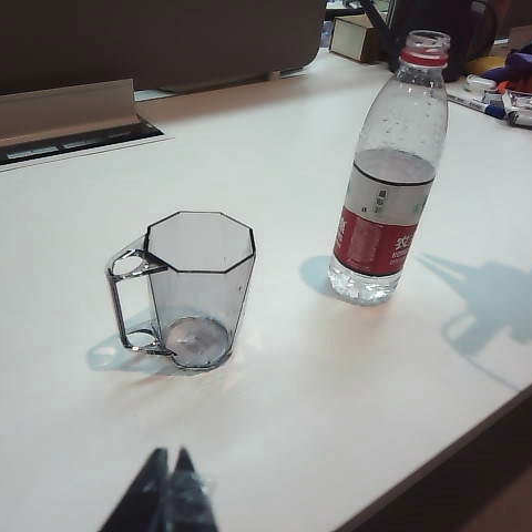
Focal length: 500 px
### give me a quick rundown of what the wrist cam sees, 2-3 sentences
A clear, grey-tinted mug with an angular rim and a clear plastic bottle with a red and white label stand on a white desk. The bottle has no cap and is partly filled with clear liquid. Dark gripper tips show at the bottom edge, and there is some clutter at the back right of the desk.

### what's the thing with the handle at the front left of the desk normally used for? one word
Drinking

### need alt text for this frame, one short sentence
A transparent mug and an open plastic bottle on a white desk, seen from above a gripper.

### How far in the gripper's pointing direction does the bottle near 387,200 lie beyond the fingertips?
31.2 cm

